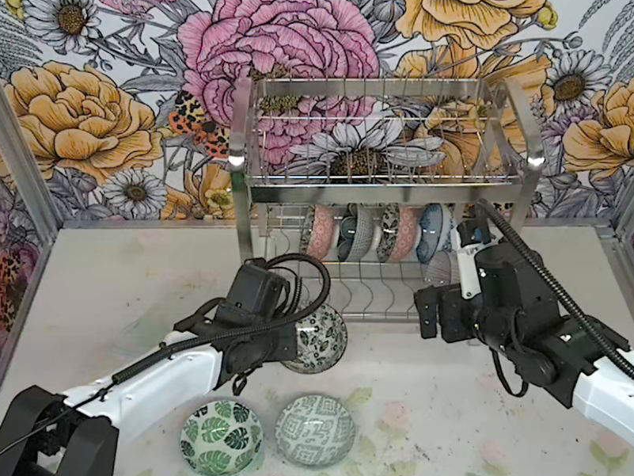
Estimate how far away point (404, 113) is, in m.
1.074
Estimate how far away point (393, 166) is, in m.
1.152
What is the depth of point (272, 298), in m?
0.742
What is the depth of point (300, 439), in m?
0.924
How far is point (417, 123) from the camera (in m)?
1.096
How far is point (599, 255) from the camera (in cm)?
120.8
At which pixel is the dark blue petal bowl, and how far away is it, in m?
(358, 230), 1.060 m
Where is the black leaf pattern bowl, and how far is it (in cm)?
(390, 219), 115.6 cm
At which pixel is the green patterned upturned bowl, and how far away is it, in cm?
(314, 431), 93.1 cm
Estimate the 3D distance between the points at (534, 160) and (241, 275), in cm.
39.6
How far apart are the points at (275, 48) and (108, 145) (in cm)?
36.6
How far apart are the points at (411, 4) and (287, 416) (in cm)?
66.3
